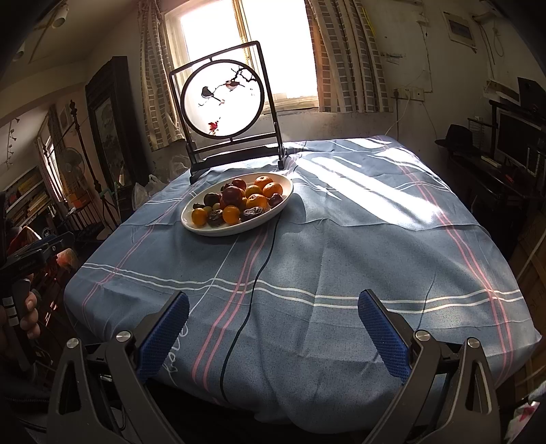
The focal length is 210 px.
Give the pixel coordinates of a white oval plate.
(205, 231)
At which pixel can you see a dark framed round bird screen, and how far away, in inches?
(224, 99), 24.0 inches
Of the two, the spot at (430, 290) and the spot at (110, 154), which is closest to the camera? Reply in plain English.
Should be the spot at (430, 290).
Camera distance of the spot at (187, 168) (inches)? Reply in plain English.
54.0 inches or so.
